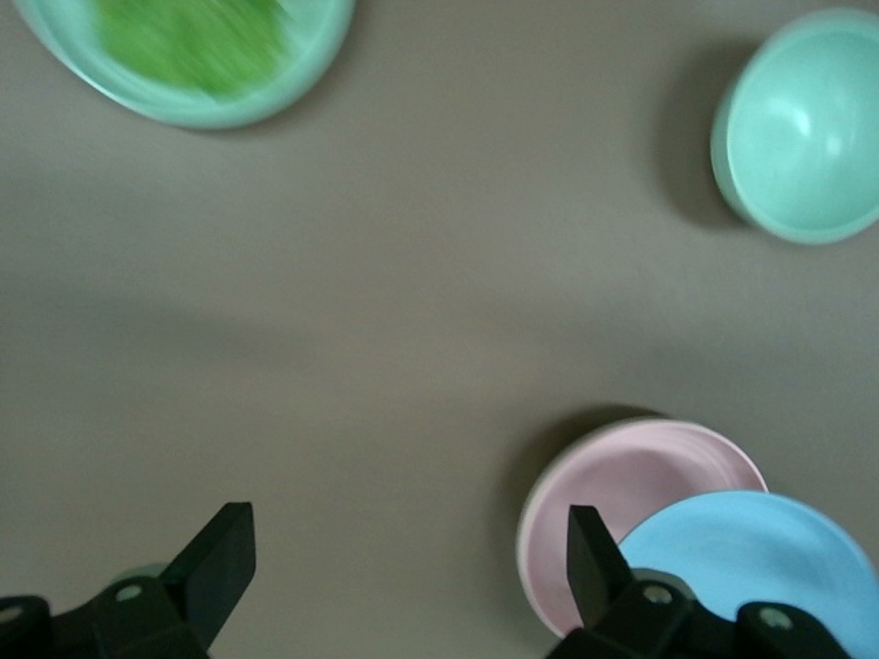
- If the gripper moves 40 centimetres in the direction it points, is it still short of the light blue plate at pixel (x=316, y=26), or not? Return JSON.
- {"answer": false}
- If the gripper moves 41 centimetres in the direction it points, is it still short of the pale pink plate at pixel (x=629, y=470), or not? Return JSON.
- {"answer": false}
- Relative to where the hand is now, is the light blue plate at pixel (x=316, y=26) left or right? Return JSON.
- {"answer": "left"}
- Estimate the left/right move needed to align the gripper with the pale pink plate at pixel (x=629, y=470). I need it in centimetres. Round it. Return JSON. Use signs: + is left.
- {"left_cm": -15}
